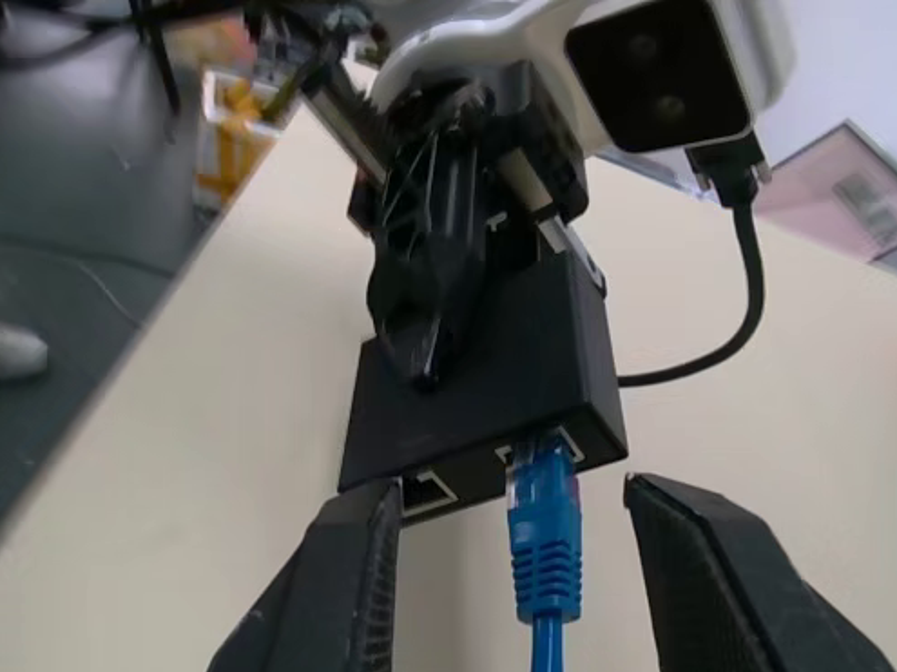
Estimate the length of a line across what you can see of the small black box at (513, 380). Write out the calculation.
True span ≈ 5.8 cm
Edge pixels: (348, 431), (611, 350)
Apparent span = sqrt((611 - 348)^2 + (431 - 350)^2) = 275 px
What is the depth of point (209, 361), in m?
0.290
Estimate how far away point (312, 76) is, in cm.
16.7
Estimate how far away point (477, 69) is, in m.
0.178
